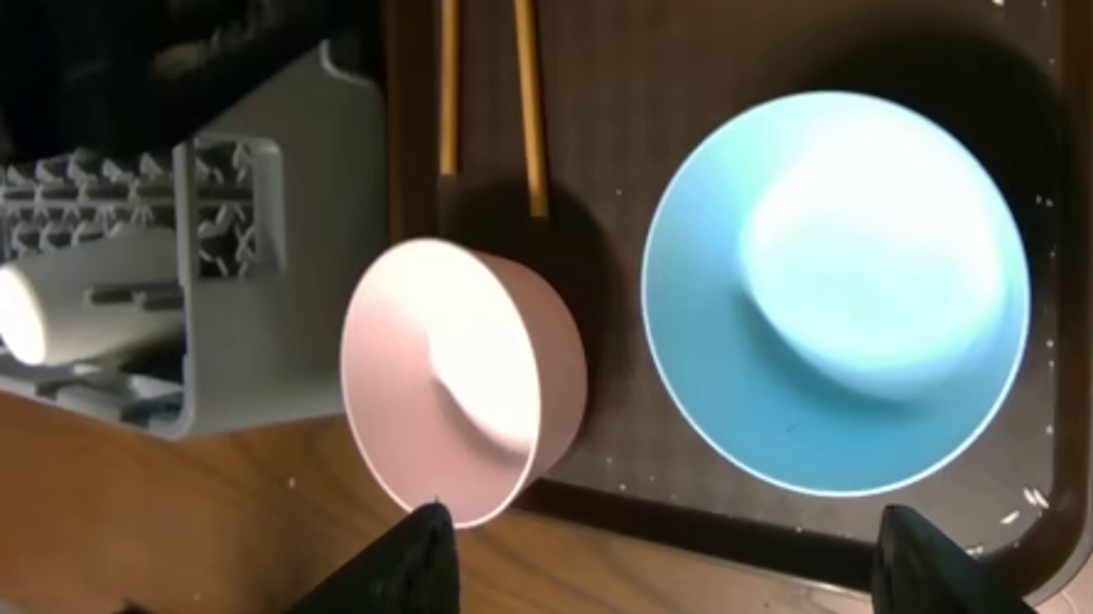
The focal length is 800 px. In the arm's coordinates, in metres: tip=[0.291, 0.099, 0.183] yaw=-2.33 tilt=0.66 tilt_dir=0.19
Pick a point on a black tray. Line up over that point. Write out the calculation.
Black tray: pixel (666, 52)
Going straight down, the gripper lands at: (968, 369)
Error right in the image ≈ -0.118 m
Error up in the image ≈ 0.111 m
Image right, in the arm's axes = (cos(yaw), sin(yaw)) = (cos(-2.33), sin(-2.33)) = (-0.688, -0.725)
Image up, in the arm's axes = (-sin(yaw), cos(yaw)) = (0.725, -0.688)
Move = error right * image right + error up * image up = -0.118 * (-0.688, -0.725) + 0.111 * (0.725, -0.688) = (0.162, 0.009) m
New position = tip + move = (0.291, 0.099) + (0.162, 0.009) = (0.453, 0.108) m
Distance to move = sqrt(0.162^2 + 0.009^2) = 0.162 m
Lined up before the move (within 0.02 m)? 0.162 >= 0.02, so no
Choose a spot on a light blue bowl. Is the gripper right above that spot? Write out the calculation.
Light blue bowl: pixel (836, 264)
Going straight down, the gripper lands at: (968, 369)
Error right in the image ≈ -0.046 m
Error up in the image ≈ 0.031 m
Image right, in the arm's axes = (cos(yaw), sin(yaw)) = (cos(-2.33), sin(-2.33)) = (-0.688, -0.725)
Image up, in the arm's axes = (-sin(yaw), cos(yaw)) = (0.725, -0.688)
Move = error right * image right + error up * image up = -0.046 * (-0.688, -0.725) + 0.031 * (0.725, -0.688) = (0.054, 0.012) m
New position = tip + move = (0.291, 0.099) + (0.054, 0.012) = (0.345, 0.111) m
Distance to move = sqrt(0.054^2 + 0.012^2) = 0.055 m
Lined up (within 0.02 m)? 0.055 >= 0.02, so no
